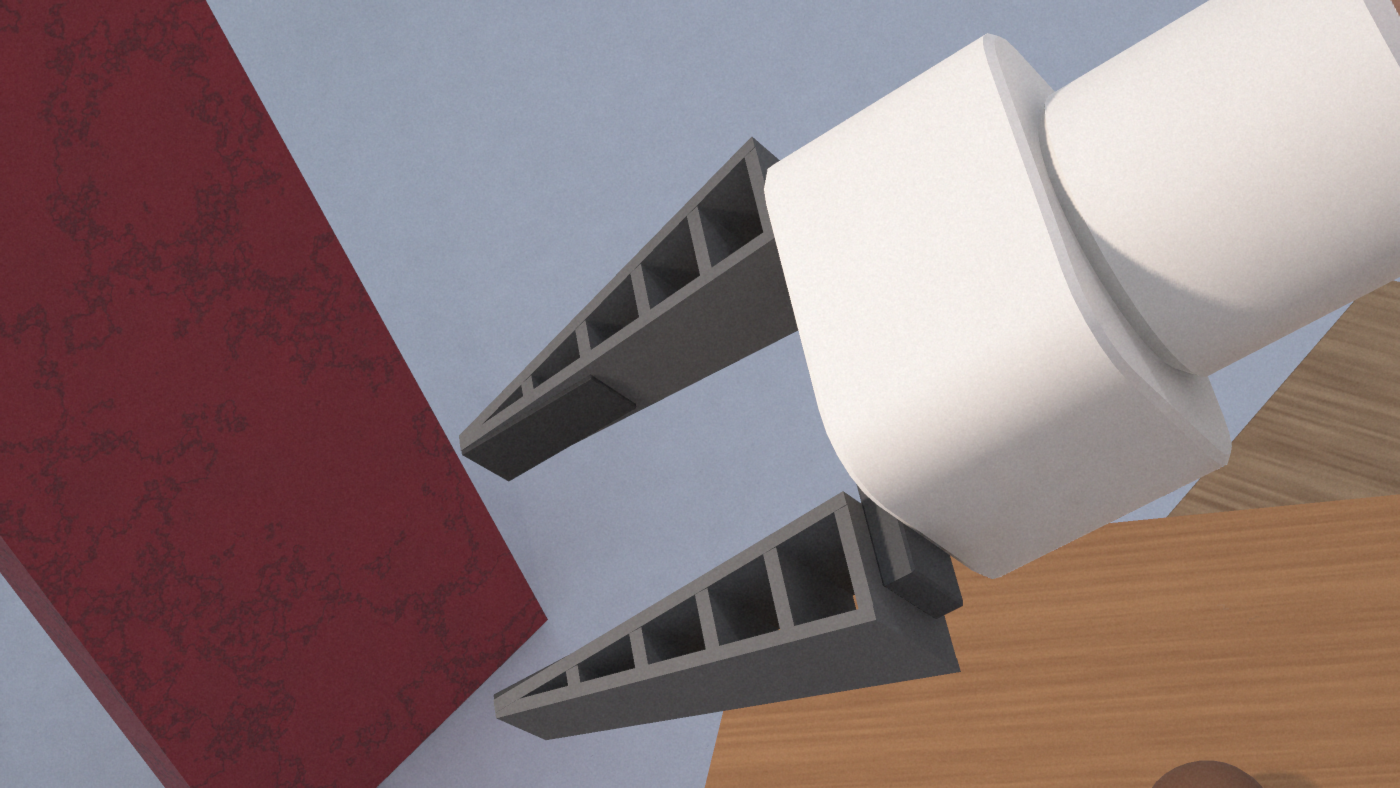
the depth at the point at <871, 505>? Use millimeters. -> Roughly 336 mm
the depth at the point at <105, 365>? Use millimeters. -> Roughly 1776 mm
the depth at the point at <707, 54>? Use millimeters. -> Roughly 3013 mm
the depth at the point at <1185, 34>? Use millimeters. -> Roughly 317 mm
